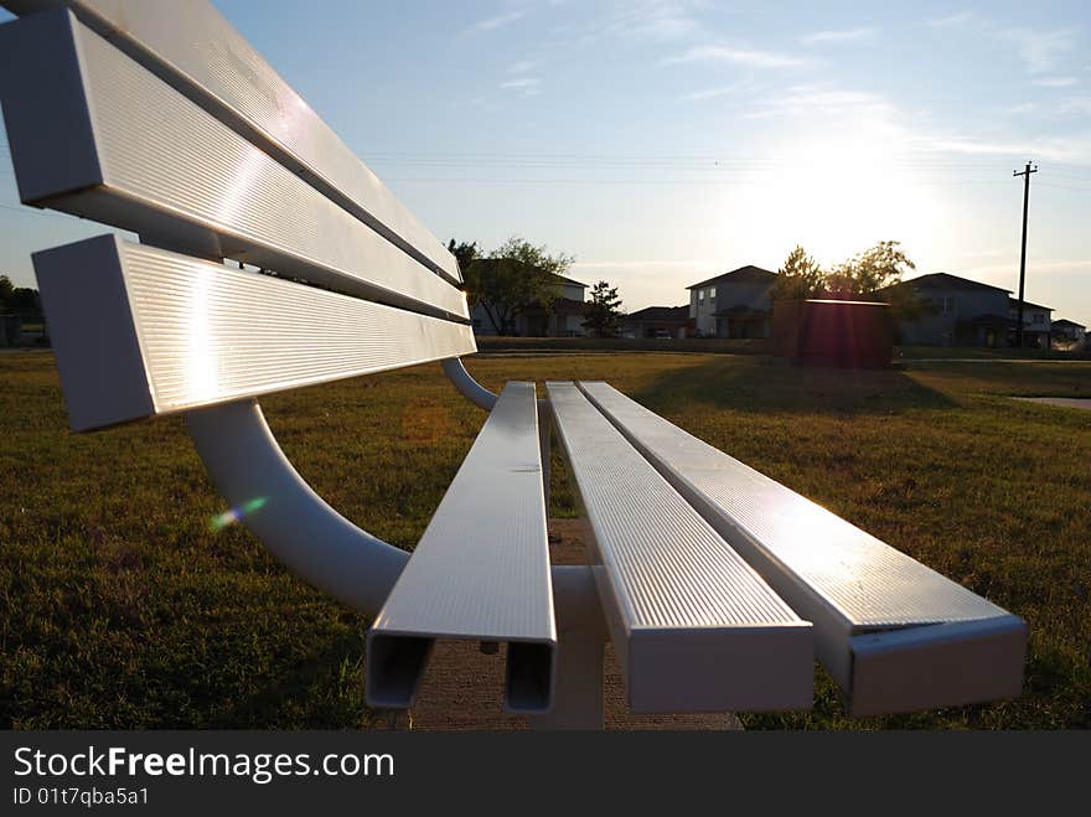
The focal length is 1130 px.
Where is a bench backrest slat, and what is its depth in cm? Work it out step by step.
Position in the image: (208, 332)
Edges: (52, 325), (472, 344)
Size in pixels = √((472 − 52)² + (344 − 325)²) = 420 px
Actual size ≈ 74.3 cm
Distance = focal length × actual size ÷ size in pixels = 1130 × 74.3 ÷ 420 = 199.9 cm
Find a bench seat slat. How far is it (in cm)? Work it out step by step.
Position in the image: (841, 579)
Edges: (580, 386), (1012, 694)
Size in pixels = √((1012 − 580)² + (694 − 386)²) = 531 px
Actual size ≈ 92.2 cm
Distance = focal length × actual size ÷ size in pixels = 1130 × 92.2 ÷ 531 = 196.2 cm
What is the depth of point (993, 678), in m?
1.866
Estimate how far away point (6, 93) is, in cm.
179.7
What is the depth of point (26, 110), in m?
1.803
